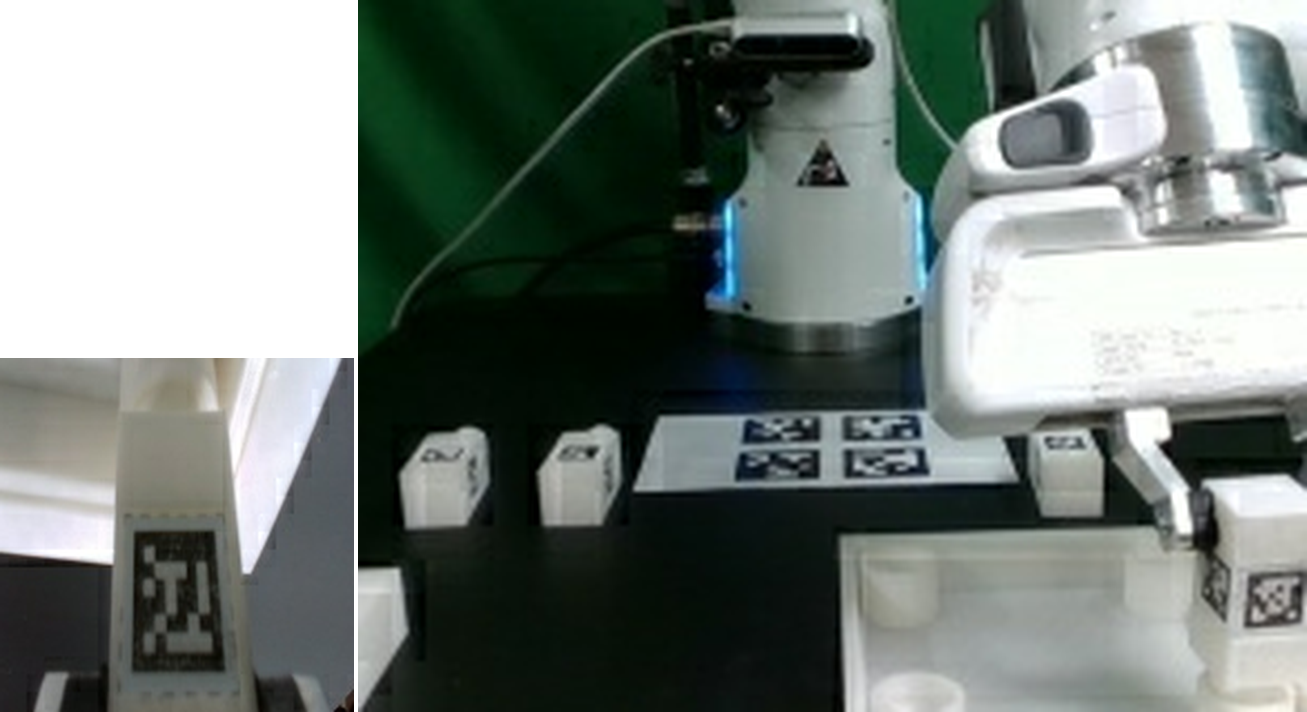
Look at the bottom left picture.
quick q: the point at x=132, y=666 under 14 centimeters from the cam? yes
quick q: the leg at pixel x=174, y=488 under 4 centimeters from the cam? no
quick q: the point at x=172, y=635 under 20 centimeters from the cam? yes
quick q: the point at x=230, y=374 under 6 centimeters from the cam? no
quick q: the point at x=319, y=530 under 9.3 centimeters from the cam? no
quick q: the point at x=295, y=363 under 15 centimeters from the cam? yes
